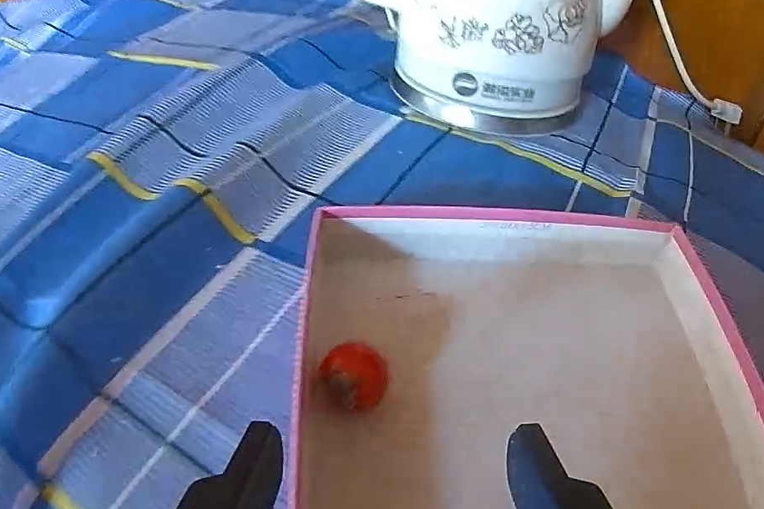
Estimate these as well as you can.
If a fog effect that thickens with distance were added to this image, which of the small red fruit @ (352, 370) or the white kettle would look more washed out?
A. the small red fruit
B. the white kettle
B.
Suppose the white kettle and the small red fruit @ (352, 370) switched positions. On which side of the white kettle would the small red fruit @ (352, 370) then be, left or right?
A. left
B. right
B.
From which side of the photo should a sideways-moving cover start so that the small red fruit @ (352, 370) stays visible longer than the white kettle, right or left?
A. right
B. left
A.
